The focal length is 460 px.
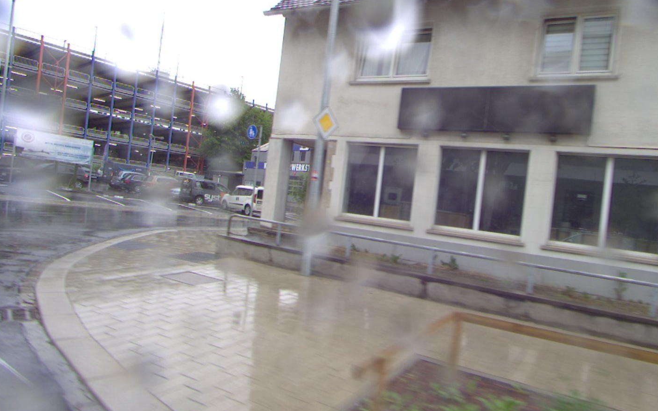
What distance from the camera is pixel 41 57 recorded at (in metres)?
55.5

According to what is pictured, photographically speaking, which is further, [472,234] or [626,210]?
[472,234]

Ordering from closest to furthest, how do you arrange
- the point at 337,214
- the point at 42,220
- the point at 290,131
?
the point at 337,214 → the point at 290,131 → the point at 42,220

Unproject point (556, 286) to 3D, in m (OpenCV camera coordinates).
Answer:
(4.88, 1.67, 9.41)

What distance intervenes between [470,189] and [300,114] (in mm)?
5796

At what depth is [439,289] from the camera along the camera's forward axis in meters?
6.76

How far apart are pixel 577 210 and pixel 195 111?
65531mm

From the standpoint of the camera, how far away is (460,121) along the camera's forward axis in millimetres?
10680

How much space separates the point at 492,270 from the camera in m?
10.2

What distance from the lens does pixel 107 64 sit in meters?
60.6

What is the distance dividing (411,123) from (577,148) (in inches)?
153

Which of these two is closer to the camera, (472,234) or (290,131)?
(472,234)

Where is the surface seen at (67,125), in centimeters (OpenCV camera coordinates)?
(-3774, -1120, 7137)

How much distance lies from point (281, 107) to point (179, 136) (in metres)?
60.7

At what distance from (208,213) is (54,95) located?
38523mm

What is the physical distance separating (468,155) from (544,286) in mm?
3413

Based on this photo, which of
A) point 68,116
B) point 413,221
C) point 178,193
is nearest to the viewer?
point 413,221

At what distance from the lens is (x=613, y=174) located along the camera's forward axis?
29.9 ft

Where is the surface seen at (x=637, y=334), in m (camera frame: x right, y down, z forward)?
(3.84, 1.55, 5.36)

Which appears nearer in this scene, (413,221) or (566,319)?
(566,319)

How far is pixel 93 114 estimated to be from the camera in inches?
2359

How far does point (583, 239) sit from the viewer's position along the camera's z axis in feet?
30.6

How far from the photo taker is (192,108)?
68432mm
